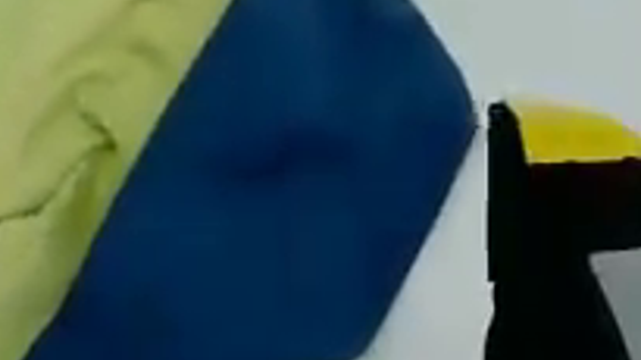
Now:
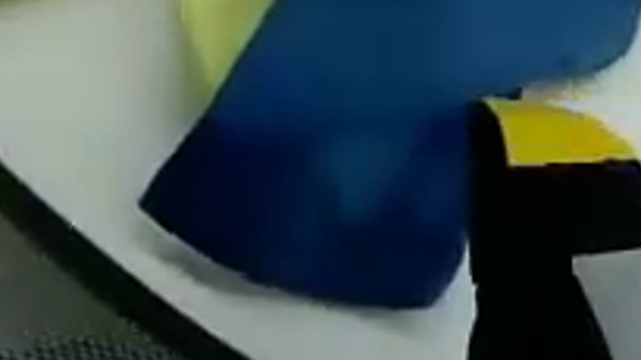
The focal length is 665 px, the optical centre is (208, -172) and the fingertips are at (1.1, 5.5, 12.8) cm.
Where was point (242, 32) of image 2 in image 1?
[25, 353]
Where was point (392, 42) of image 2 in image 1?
[148, 357]
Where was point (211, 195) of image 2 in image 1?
out of view
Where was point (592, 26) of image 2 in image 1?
[337, 330]
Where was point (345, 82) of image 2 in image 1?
out of view
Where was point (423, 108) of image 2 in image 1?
out of view
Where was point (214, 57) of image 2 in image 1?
out of view
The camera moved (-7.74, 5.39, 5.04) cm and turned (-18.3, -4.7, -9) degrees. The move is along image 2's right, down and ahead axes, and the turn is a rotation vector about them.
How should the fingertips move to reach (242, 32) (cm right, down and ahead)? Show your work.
In image 1: (25, 353)
Lens distortion: too large to triangulate
Depth ≈ 17.2 cm
Right of the camera ≈ 0.9 cm
Down from the camera ≈ 5.5 cm
Offset = (right, down, depth) − fingertips = (0.9, 5.5, 17.2) − (1.1, 5.5, 12.8) = (-0.2, 0.0, 4.4) cm
Would the fingertips close on that exact spot? no
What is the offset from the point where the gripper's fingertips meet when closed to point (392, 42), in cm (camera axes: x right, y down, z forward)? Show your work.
In image 1: (148, 357)
Lens distortion: too large to triangulate
Depth ≈ 15.1 cm
Right of the camera ≈ 4.5 cm
Down from the camera ≈ 5.2 cm
Offset = (right, down, depth) − fingertips = (4.5, 5.2, 15.1) − (1.1, 5.5, 12.8) = (3.4, -0.3, 2.3) cm
Would the fingertips close on that exact spot? no
